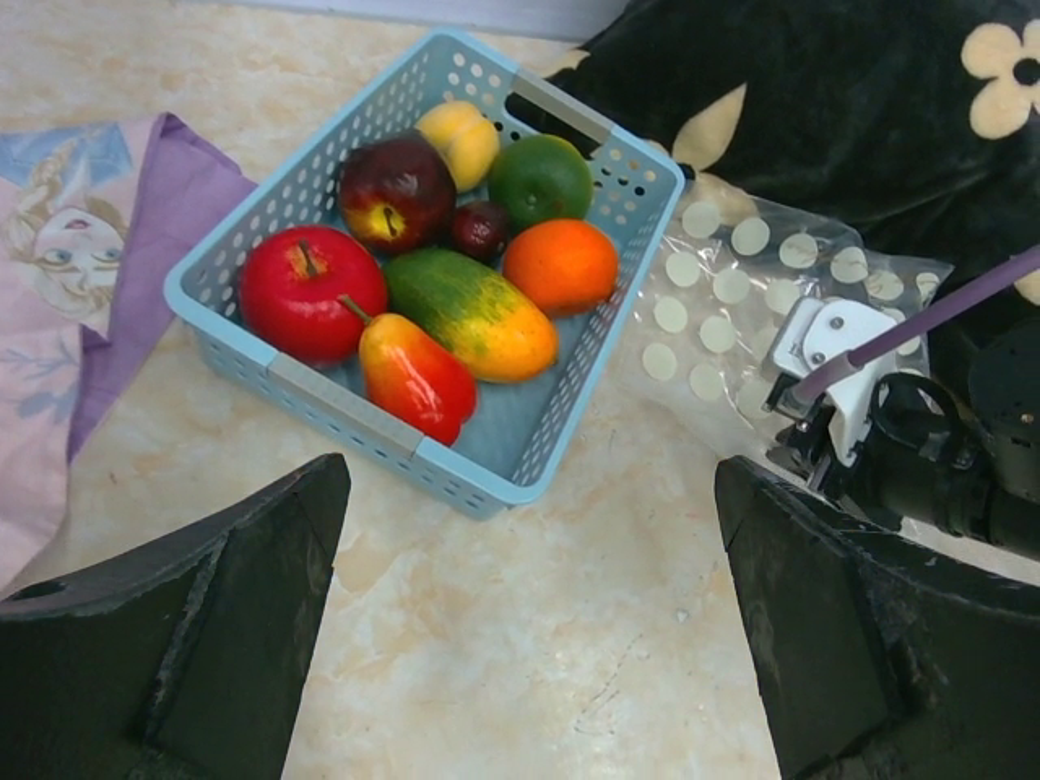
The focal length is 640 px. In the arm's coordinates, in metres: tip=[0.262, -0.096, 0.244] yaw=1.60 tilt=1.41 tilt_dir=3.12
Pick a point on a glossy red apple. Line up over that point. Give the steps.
Glossy red apple: pixel (398, 194)
Going straight down, the gripper lands at: (403, 633)
Gap right in the picture: about -0.039 m
Gap up in the picture: about 0.242 m
Picture right, in the arm's axes = (cos(yaw), sin(yaw)) = (cos(1.60), sin(1.60)) = (-0.029, 1.000)
Picture up, in the arm's axes = (-sin(yaw), cos(yaw)) = (-1.000, -0.029)
Move = gap right * picture right + gap up * picture up = -0.039 * (-0.029, 1.000) + 0.242 * (-1.000, -0.029) = (-0.241, -0.046) m
Goal = tip + move = (0.262, -0.096) + (-0.241, -0.046) = (0.021, -0.142) m
Distance to move = sqrt((-0.241)^2 + (-0.046)^2) = 0.245 m
Lined up before the move (within 0.02 m)? 0.245 >= 0.02, so no
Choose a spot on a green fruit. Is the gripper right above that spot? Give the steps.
Green fruit: pixel (540, 177)
Going straight down, the gripper lands at: (403, 633)
Gap right in the picture: about 0.055 m
Gap up in the picture: about 0.294 m
Picture right, in the arm's axes = (cos(yaw), sin(yaw)) = (cos(1.60), sin(1.60)) = (-0.029, 1.000)
Picture up, in the arm's axes = (-sin(yaw), cos(yaw)) = (-1.000, -0.029)
Move = gap right * picture right + gap up * picture up = 0.055 * (-0.029, 1.000) + 0.294 * (-1.000, -0.029) = (-0.296, 0.046) m
Goal = tip + move = (0.262, -0.096) + (-0.296, 0.046) = (-0.034, -0.050) m
Distance to move = sqrt((-0.296)^2 + 0.046^2) = 0.300 m
Lined up (within 0.02 m)? 0.300 >= 0.02, so no
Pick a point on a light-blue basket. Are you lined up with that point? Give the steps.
Light-blue basket: pixel (511, 455)
Going straight down, the gripper lands at: (403, 633)
Gap right in the picture: about 0.055 m
Gap up in the picture: about 0.110 m
Picture right, in the arm's axes = (cos(yaw), sin(yaw)) = (cos(1.60), sin(1.60)) = (-0.029, 1.000)
Picture up, in the arm's axes = (-sin(yaw), cos(yaw)) = (-1.000, -0.029)
Move = gap right * picture right + gap up * picture up = 0.055 * (-0.029, 1.000) + 0.110 * (-1.000, -0.029) = (-0.112, 0.052) m
Goal = tip + move = (0.262, -0.096) + (-0.112, 0.052) = (0.150, -0.044) m
Distance to move = sqrt((-0.112)^2 + 0.052^2) = 0.123 m
Lined up (within 0.02 m)? 0.123 >= 0.02, so no
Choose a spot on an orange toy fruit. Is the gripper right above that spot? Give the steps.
Orange toy fruit: pixel (561, 260)
Going straight down, the gripper lands at: (403, 633)
Gap right in the picture: about 0.066 m
Gap up in the picture: about 0.215 m
Picture right, in the arm's axes = (cos(yaw), sin(yaw)) = (cos(1.60), sin(1.60)) = (-0.029, 1.000)
Picture up, in the arm's axes = (-sin(yaw), cos(yaw)) = (-1.000, -0.029)
Move = gap right * picture right + gap up * picture up = 0.066 * (-0.029, 1.000) + 0.215 * (-1.000, -0.029) = (-0.217, 0.060) m
Goal = tip + move = (0.262, -0.096) + (-0.217, 0.060) = (0.045, -0.036) m
Distance to move = sqrt((-0.217)^2 + 0.060^2) = 0.225 m
Lined up (within 0.02 m)? 0.225 >= 0.02, so no
